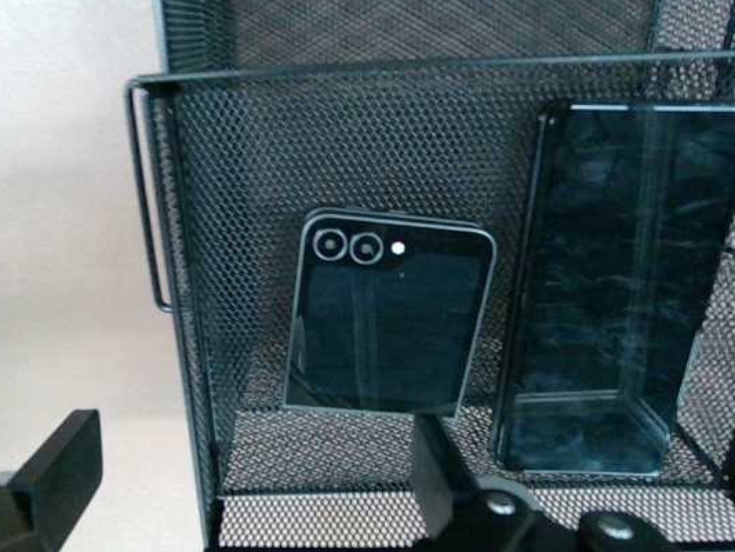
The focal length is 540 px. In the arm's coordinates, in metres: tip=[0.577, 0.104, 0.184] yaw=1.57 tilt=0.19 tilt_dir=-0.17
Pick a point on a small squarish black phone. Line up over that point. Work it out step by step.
Small squarish black phone: at (388, 313)
Spot straight below the gripper: (275, 325)
Gap right in the image ≈ 0.045 m
Gap up in the image ≈ 0.011 m
Image right, in the arm's axes = (cos(yaw), sin(yaw)) = (cos(1.57), sin(1.57)) = (0.001, 1.000)
Image up, in the arm's axes = (-sin(yaw), cos(yaw)) = (-1.000, 0.001)
Move = gap right × image right + gap up × image up = 0.045 × (0.001, 1.000) + 0.011 × (-1.000, 0.001) = (-0.011, 0.045) m
Goal = tip + move = (0.577, 0.104) + (-0.011, 0.045) = (0.566, 0.149) m
Length of the move = √((-0.011)² + 0.045²) = 0.046 m
Lined up before moving (within 0.02 m)? 0.046 ≥ 0.02, so no
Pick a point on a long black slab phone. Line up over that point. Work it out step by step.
Long black slab phone: at (611, 293)
Spot straight below the gripper: (275, 325)
Gap right in the image ≈ 0.128 m
Gap up in the image ≈ 0.023 m
Image right, in the arm's axes = (cos(yaw), sin(yaw)) = (cos(1.57), sin(1.57)) = (0.001, 1.000)
Image up, in the arm's axes = (-sin(yaw), cos(yaw)) = (-1.000, 0.001)
Move = gap right × image right + gap up × image up = 0.128 × (0.001, 1.000) + 0.023 × (-1.000, 0.001) = (-0.023, 0.128) m
Goal = tip + move = (0.577, 0.104) + (-0.023, 0.128) = (0.554, 0.232) m
Length of the move = √((-0.023)² + 0.128²) = 0.130 m
Lined up before moving (within 0.02 m)? 0.130 ≥ 0.02, so no
